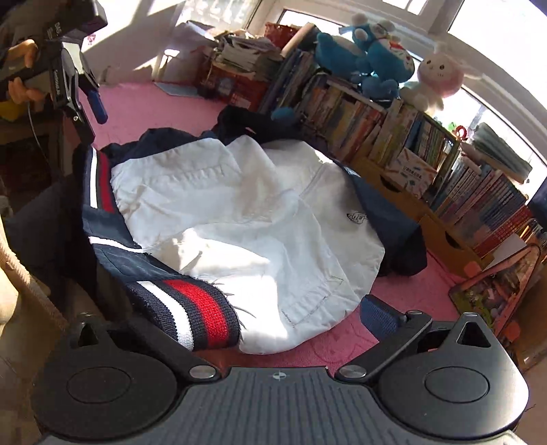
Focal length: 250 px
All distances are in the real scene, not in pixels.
How far apart, point to point, are pixel (321, 104) and pixel (494, 208)?
Answer:
approx. 23.9 in
How far apart, point to point, are pixel (400, 422) and pixel (469, 70)?
Answer:
approx. 36.6 in
How far apart, point to point, are pixel (316, 71) and pixel (462, 293)?
Answer:
approx. 29.3 in
I'd like the distance from the camera to pixel (469, 70).
Answer:
approx. 19.8 in
how much further is pixel (349, 120) than pixel (494, 208) from the cam
Answer:
approx. 7.0 in
